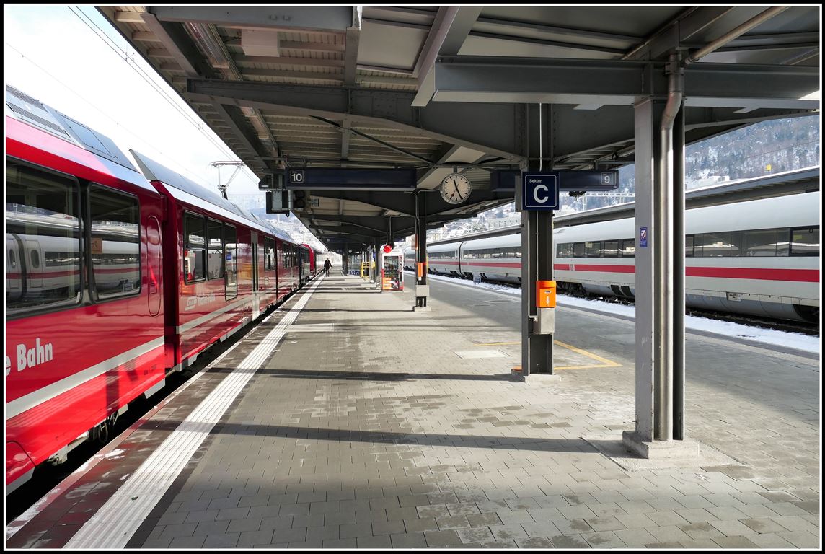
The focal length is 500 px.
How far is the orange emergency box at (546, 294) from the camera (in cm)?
718.4
